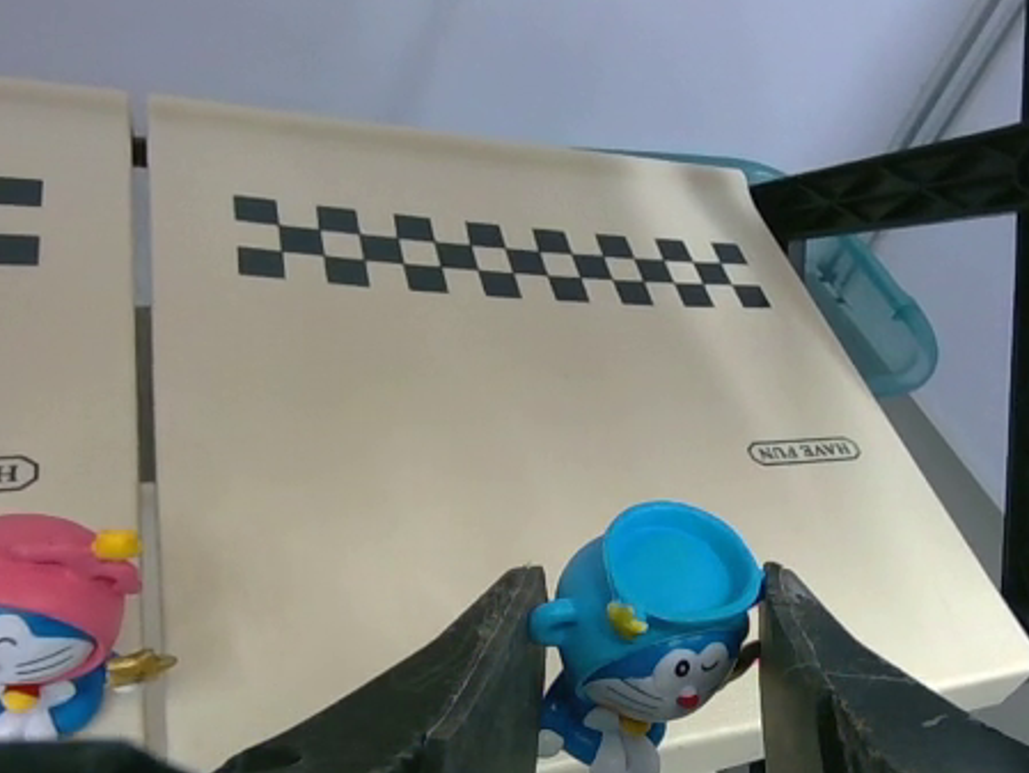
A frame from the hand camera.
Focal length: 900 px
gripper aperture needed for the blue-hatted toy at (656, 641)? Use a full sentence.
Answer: From the image, the width of the blue-hatted toy at (656, 641) is estimated at 27 millimeters.
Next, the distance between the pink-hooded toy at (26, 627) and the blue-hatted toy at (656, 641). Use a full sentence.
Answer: distance from the pink-hooded toy at (26, 627) to the blue-hatted toy at (656, 641) is roughly 98 millimeters
